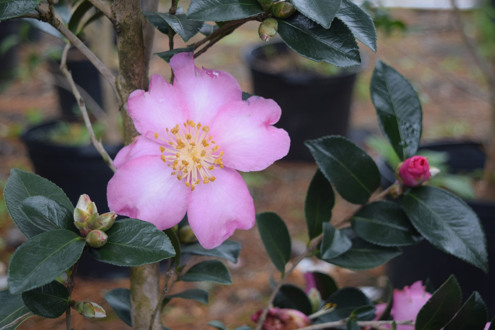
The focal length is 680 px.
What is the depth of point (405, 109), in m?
0.316
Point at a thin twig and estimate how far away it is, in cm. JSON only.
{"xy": [84, 110], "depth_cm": 30.7}
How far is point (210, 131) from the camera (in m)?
0.290
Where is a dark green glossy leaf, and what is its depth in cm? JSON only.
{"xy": [396, 109], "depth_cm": 31.6}
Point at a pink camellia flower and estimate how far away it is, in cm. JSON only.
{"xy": [195, 152], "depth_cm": 29.4}
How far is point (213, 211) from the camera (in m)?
0.283
